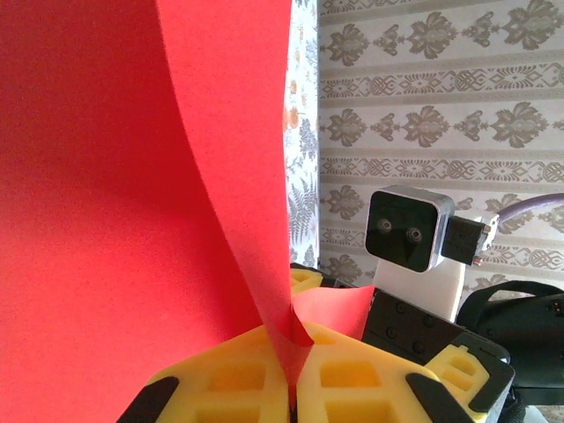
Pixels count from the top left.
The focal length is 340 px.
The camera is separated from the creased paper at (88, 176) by 0.112 m.
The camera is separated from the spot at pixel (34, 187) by 0.106 m.
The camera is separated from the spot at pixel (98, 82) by 0.109 m.
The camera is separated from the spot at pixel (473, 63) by 0.526 m.
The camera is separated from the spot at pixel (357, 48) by 0.594 m.
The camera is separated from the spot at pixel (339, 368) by 0.070 m.
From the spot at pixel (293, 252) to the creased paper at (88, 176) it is 0.403 m.
